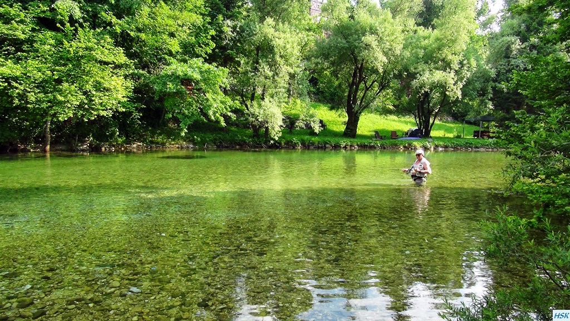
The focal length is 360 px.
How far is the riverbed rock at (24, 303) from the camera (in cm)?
420.7
